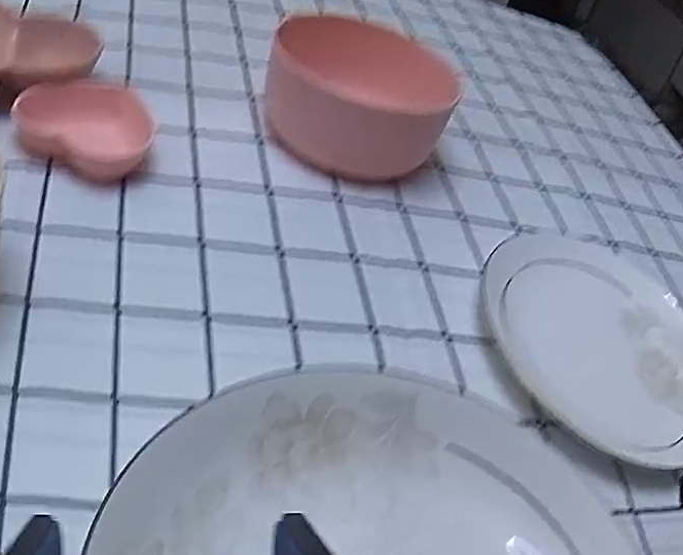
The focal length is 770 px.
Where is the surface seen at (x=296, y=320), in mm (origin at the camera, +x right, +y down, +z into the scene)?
(-20, 19, 346)

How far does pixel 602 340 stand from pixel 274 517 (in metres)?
0.229

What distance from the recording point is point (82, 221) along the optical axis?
350 millimetres

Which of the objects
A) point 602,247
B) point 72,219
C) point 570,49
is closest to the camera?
point 72,219

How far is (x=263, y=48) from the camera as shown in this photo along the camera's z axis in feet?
1.745

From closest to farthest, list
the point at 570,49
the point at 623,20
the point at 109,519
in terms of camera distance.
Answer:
the point at 109,519
the point at 570,49
the point at 623,20

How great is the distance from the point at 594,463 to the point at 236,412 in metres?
0.183

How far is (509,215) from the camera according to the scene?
46.8cm

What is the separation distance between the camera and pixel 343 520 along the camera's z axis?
0.886ft

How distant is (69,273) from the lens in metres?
0.323

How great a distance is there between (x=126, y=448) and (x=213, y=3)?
410 mm

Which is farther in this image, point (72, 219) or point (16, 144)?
point (16, 144)

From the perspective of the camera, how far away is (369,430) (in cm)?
28.5

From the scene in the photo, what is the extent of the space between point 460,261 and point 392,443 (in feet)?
0.510

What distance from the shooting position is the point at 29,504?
0.789 ft

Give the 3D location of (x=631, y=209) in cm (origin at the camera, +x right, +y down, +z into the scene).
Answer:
(21.4, -5.2, 53.5)

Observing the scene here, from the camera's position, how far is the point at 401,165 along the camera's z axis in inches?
17.18

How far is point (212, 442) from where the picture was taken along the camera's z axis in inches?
9.88

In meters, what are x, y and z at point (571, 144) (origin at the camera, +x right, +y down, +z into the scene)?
(0.181, -0.104, 0.576)

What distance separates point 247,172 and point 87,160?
0.091 meters

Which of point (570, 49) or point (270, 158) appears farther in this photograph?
point (570, 49)

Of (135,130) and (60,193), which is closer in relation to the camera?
(60,193)

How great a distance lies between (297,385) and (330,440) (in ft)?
0.080
